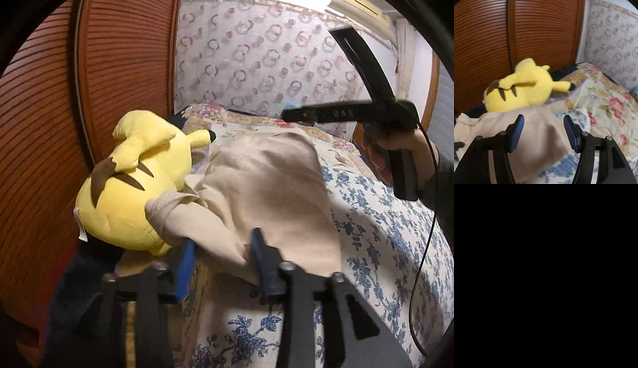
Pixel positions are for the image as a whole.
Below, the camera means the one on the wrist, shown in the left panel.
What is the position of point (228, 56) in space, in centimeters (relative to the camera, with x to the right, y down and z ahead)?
(3.2, -141.0, 148.0)

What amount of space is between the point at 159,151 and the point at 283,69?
1.807 metres

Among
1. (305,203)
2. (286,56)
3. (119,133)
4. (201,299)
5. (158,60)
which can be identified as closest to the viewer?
(201,299)

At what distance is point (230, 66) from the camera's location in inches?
61.21

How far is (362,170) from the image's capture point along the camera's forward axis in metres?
0.914

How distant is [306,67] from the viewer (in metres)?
1.425

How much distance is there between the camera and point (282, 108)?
70.42 inches

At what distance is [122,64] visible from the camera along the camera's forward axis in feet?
1.513

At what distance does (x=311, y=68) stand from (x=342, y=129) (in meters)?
0.858

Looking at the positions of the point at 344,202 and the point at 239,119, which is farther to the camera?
the point at 239,119

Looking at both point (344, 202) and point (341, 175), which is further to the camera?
point (341, 175)

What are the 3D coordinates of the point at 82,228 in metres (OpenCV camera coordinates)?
(-0.297, 0.083, 0.264)

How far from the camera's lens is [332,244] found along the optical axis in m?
0.136

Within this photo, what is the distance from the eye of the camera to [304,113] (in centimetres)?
18.0

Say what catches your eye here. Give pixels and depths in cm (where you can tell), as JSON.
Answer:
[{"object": "beige garment", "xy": [269, 181], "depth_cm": 18.3}, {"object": "yellow plush", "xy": [136, 181], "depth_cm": 32.2}, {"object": "brown slatted doors", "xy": [57, 113]}, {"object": "bed", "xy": [383, 227]}]

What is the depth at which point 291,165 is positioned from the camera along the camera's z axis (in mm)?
208

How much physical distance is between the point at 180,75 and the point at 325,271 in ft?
7.033

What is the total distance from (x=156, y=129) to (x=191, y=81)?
67.81 inches
